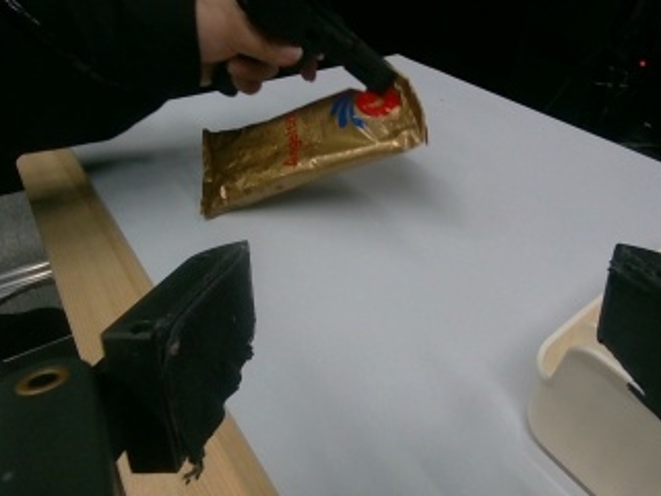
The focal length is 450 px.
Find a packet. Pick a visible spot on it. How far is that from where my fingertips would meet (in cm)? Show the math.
Where the fingertips would meet: pixel (416, 273), depth ~ 11.2 cm
Packet: pixel (356, 127), depth ~ 36.9 cm
Ahead = object depth - fingertip depth = 36.9 - 11.2 = 25.7 cm
Right of the fingertips ~ -2.9 cm
Down from the fingertips ~ -10.5 cm
Total distance = sqrt(ahead**2 + right**2 + down**2) = sqrt(25.7**2 + (-2.9)**2 + (-10.5)**2) = 27.9 cm
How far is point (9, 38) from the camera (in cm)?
29.1
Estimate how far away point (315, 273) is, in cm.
32.9
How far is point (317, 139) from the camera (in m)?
0.38
